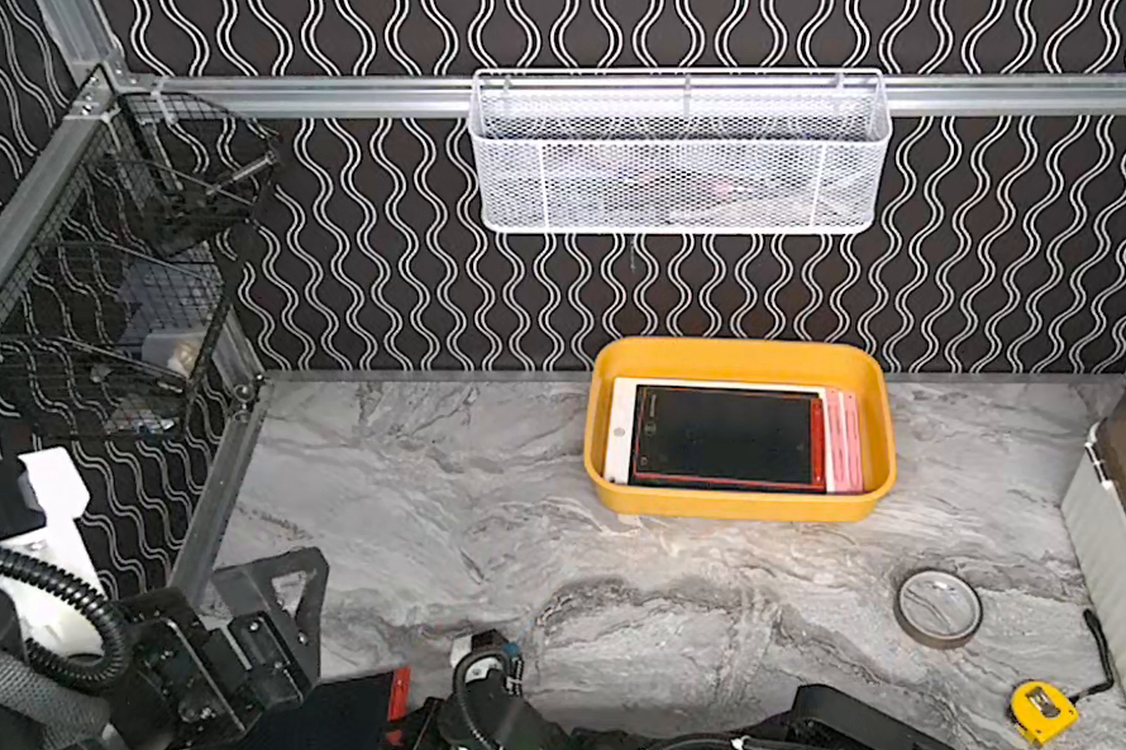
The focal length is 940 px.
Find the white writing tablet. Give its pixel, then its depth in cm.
(624, 393), 118.0 cm
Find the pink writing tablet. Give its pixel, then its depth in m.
(845, 452), 1.125 m
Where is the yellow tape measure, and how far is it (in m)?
(1044, 716), 0.915 m
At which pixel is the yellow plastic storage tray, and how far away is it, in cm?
(862, 369), 115.2 cm
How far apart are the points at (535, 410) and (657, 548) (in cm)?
26.3
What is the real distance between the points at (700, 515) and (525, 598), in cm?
21.9
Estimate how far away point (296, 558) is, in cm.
46.1
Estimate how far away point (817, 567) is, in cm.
104.5
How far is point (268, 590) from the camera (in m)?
0.420
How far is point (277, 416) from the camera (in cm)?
118.5
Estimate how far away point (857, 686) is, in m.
0.971
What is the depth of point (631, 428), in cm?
113.9
